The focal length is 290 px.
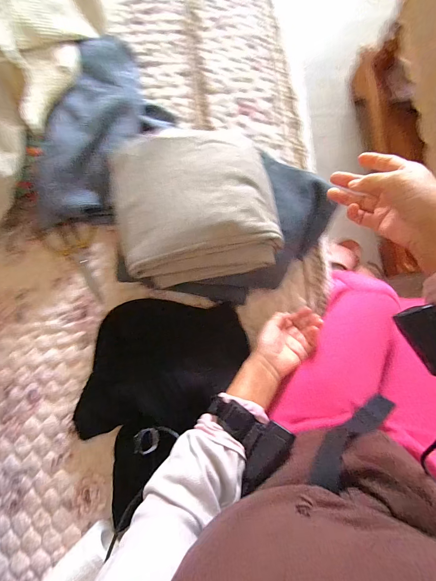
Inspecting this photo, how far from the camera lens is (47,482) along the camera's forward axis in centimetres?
43.9

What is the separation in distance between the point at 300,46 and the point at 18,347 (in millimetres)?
1817

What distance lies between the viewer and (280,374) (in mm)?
411

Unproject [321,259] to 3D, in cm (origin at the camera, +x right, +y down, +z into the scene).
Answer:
(19.2, -5.8, 53.3)

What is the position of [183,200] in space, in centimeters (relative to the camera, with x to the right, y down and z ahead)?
(-4.8, -12.7, 40.9)

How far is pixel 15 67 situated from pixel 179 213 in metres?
0.309

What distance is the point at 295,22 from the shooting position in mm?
1576

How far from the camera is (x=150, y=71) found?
585 mm

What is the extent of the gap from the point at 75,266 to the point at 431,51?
93.7 centimetres

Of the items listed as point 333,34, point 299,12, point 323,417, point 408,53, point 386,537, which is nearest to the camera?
point 386,537

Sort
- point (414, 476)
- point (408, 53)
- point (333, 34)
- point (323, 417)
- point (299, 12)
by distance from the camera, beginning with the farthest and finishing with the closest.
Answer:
1. point (299, 12)
2. point (333, 34)
3. point (408, 53)
4. point (323, 417)
5. point (414, 476)

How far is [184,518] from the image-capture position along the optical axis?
0.882ft

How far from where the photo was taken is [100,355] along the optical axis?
1.556 ft

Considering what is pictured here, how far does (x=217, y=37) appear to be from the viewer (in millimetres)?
614

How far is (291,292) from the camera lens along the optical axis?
1.675ft

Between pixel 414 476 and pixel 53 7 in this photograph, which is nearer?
pixel 414 476

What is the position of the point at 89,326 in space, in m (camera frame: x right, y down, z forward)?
(-0.218, 0.060, 0.489)

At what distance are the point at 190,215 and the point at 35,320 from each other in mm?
324

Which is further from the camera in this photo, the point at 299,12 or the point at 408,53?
the point at 299,12

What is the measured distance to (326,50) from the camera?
1430 mm

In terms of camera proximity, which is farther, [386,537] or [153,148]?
[153,148]

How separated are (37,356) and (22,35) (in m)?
0.501

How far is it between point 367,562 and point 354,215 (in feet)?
1.091
